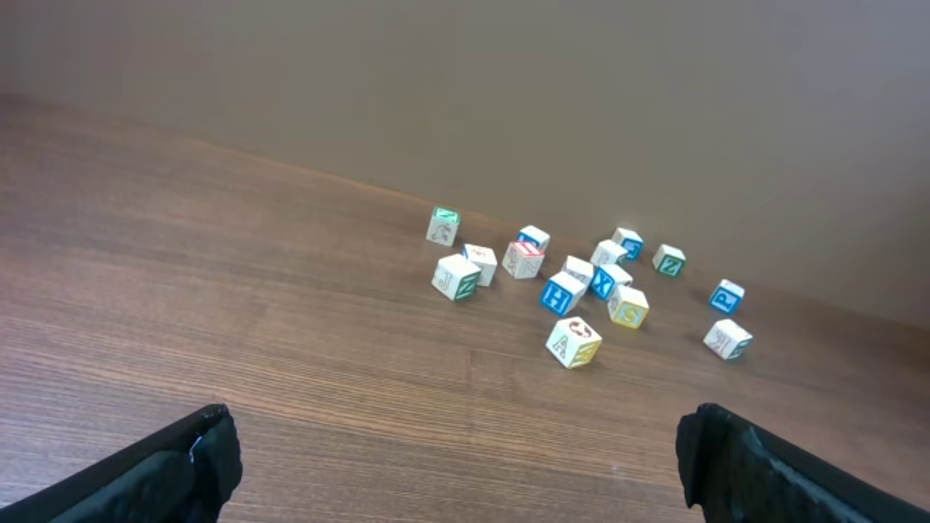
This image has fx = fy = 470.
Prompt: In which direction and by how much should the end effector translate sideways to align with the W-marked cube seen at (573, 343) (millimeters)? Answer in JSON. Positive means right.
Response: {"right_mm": 89}

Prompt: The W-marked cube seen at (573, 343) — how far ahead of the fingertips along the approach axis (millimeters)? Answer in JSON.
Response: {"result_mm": 253}

